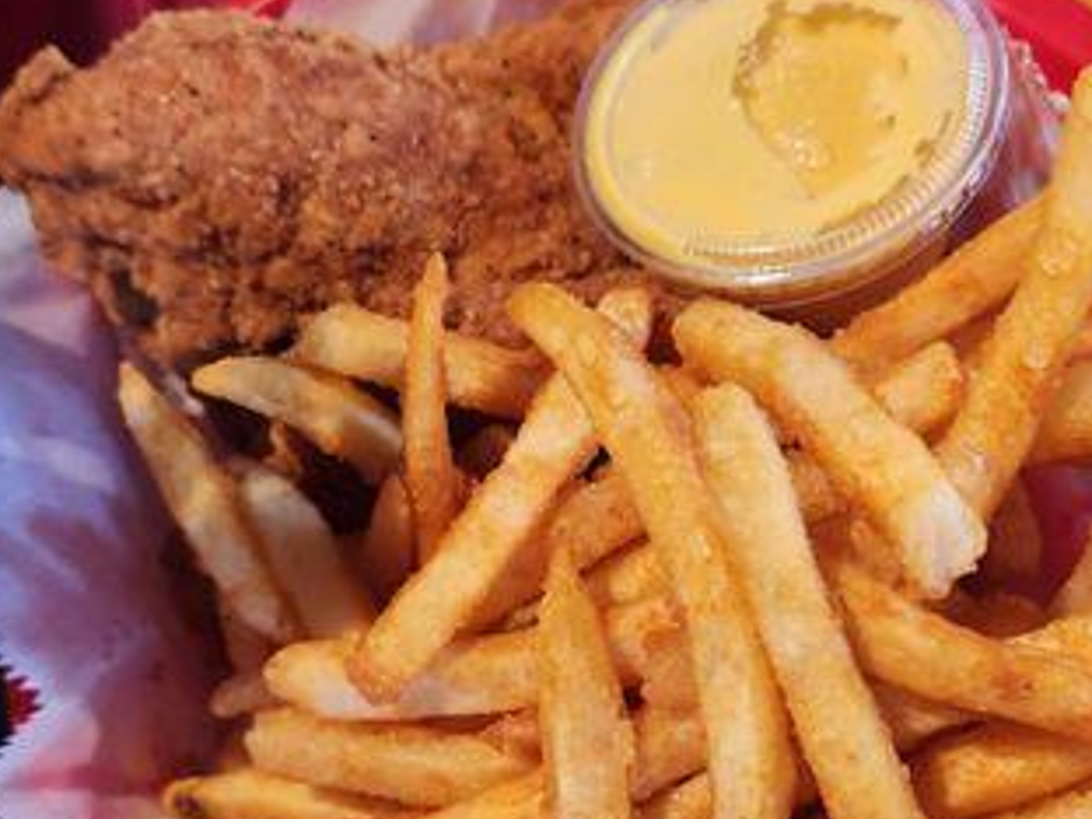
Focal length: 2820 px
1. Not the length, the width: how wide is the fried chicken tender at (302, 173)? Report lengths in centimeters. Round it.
Approx. 5 centimeters
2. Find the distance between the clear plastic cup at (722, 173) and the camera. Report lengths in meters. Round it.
Approx. 0.46 meters
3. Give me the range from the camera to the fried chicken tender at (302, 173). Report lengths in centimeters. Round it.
Approx. 44 centimeters
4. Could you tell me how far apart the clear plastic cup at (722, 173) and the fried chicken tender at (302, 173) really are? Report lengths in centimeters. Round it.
Approx. 7 centimeters
